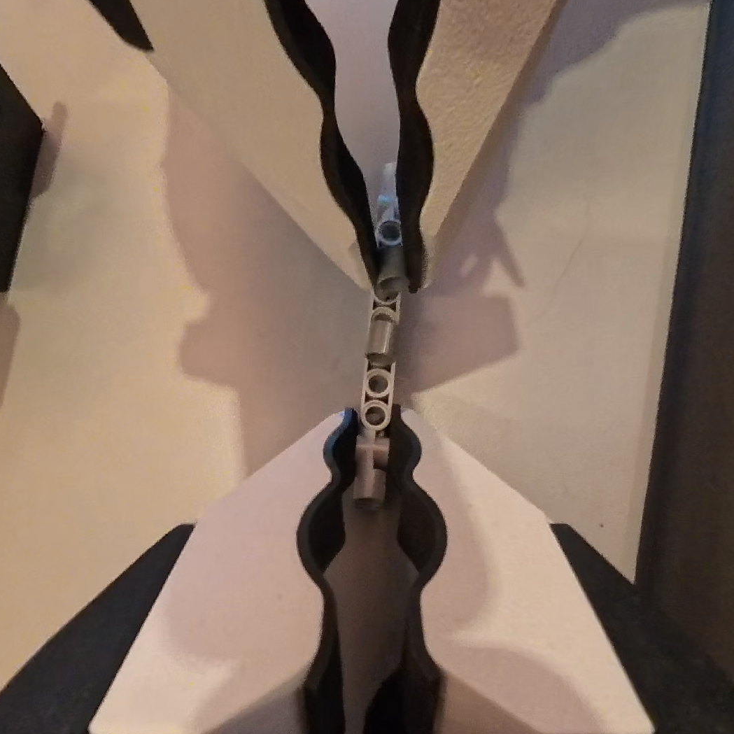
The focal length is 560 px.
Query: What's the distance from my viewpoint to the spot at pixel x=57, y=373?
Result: Its depth is about 16.2 centimetres.
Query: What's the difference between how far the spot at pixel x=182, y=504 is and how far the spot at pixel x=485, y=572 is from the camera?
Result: The gap is 6.9 centimetres.
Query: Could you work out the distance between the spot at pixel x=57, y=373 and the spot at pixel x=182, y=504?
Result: roughly 5.2 centimetres
